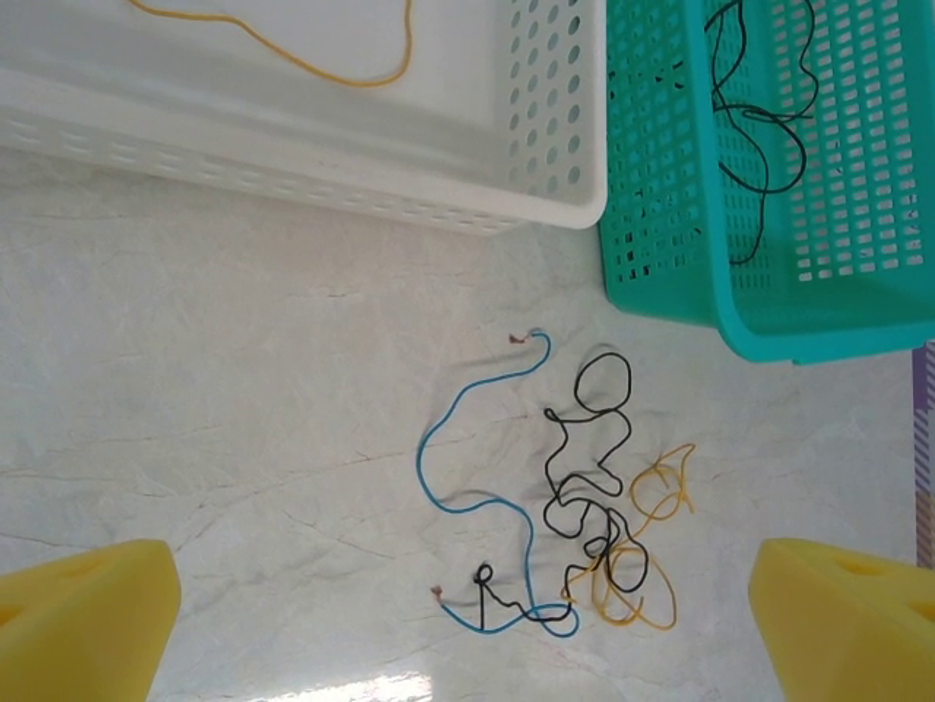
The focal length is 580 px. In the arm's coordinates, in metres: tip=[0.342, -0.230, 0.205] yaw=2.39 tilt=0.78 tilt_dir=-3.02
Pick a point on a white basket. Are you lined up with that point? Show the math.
White basket: at (485, 142)
Going straight down, the gripper lands at: (235, 476)
Gap right in the image ≈ 0.123 m
Gap up in the image ≈ 0.177 m
Image right, in the arm's axes = (cos(yaw), sin(yaw)) = (cos(2.39), sin(2.39)) = (-0.731, 0.683)
Image up, in the arm's axes = (-sin(yaw), cos(yaw)) = (-0.683, -0.731)
Move = gap right × image right + gap up × image up = 0.123 × (-0.731, 0.683) + 0.177 × (-0.683, -0.731) = (-0.211, -0.045) m
New position = tip + move = (0.342, -0.230) + (-0.211, -0.045) = (0.131, -0.275) m
Distance to move = √((-0.211)² + (-0.045)²) = 0.216 m
Lined up (within 0.02 m)? 0.216 ≥ 0.02, so no
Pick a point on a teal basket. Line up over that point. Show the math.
Teal basket: at (836, 284)
Going straight down, the gripper lands at: (235, 476)
Gap right in the image ≈ 0.411 m
Gap up in the image ≈ 0.121 m
Image right, in the arm's axes = (cos(yaw), sin(yaw)) = (cos(2.39), sin(2.39)) = (-0.731, 0.683)
Image up, in the arm's axes = (-sin(yaw), cos(yaw)) = (-0.683, -0.731)
Move = gap right × image right + gap up × image up = 0.411 × (-0.731, 0.683) + 0.121 × (-0.683, -0.731) = (-0.383, 0.192) m
New position = tip + move = (0.342, -0.230) + (-0.383, 0.192) = (-0.041, -0.038) m
Distance to move = √((-0.383)² + 0.192²) = 0.428 m
Lined up before the move (within 0.02 m)? 0.428 ≥ 0.02, so no
